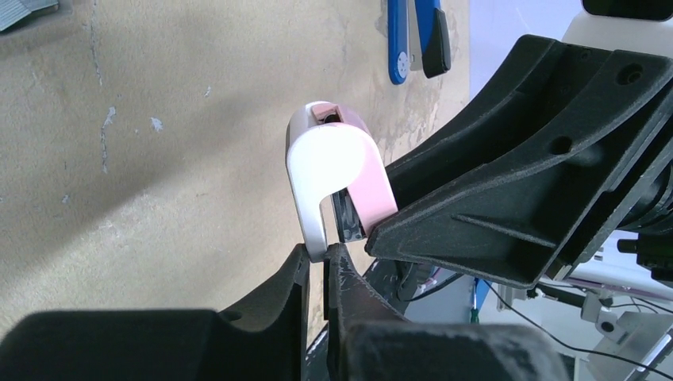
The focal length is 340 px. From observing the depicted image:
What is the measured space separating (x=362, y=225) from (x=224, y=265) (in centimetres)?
12.5

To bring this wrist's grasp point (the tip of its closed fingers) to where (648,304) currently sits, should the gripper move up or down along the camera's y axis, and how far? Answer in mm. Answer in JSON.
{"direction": "down", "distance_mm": 207}

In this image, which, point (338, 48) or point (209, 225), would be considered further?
point (338, 48)

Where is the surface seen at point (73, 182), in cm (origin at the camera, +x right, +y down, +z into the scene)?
(-11.7, -0.5, 14.7)

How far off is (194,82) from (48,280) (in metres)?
0.117

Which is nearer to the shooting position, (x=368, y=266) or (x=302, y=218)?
(x=302, y=218)

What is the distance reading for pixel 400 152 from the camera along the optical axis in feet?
1.423

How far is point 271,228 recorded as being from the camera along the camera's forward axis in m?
0.254

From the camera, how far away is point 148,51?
6.55 inches

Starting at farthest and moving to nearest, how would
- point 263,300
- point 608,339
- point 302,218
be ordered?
point 608,339 → point 302,218 → point 263,300

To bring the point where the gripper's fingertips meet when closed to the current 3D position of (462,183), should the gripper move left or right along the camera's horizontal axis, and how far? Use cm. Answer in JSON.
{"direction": "right", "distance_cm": 5.4}

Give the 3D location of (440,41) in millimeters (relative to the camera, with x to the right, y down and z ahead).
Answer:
(102, -156, 348)

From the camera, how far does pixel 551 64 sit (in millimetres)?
153

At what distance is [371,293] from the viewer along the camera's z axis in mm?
91

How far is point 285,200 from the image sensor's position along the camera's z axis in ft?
0.866

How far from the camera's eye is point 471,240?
14.5cm

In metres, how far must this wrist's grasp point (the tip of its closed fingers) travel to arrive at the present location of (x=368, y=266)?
0.255

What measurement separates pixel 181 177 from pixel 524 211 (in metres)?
0.174

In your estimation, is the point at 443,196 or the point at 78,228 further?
the point at 78,228

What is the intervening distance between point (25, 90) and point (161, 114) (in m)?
0.053

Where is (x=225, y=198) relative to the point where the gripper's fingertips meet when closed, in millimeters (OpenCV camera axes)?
(-66, -22, 68)

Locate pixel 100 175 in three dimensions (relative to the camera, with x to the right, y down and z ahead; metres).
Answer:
(-0.111, -0.009, 0.155)

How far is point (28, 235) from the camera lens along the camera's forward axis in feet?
0.449

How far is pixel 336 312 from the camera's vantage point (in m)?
0.077

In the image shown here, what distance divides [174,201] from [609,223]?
211 mm

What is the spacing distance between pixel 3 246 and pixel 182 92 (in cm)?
10.3

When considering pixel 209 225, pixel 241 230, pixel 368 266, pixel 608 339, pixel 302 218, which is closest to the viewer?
pixel 302 218
